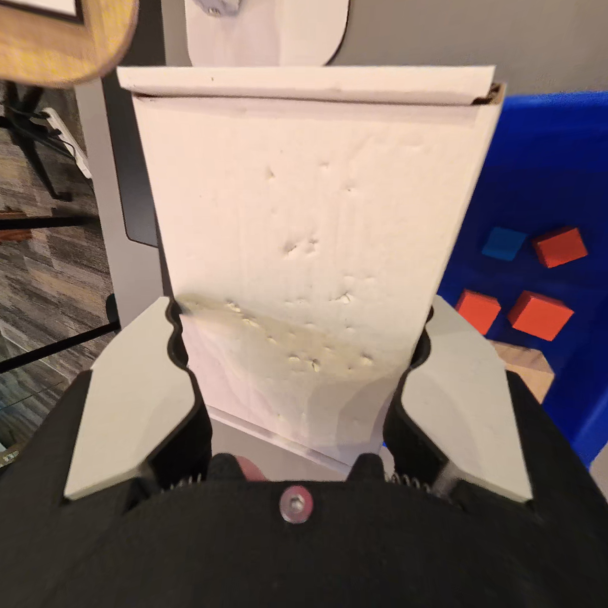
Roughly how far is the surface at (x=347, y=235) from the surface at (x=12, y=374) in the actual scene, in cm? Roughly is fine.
514 centimetres

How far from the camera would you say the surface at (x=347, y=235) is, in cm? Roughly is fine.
8 centimetres

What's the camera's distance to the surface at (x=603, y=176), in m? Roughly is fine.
0.19 metres

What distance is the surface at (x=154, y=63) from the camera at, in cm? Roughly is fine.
31 centimetres

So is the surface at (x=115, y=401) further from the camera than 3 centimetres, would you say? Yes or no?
Yes

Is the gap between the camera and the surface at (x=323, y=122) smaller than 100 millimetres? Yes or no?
Yes

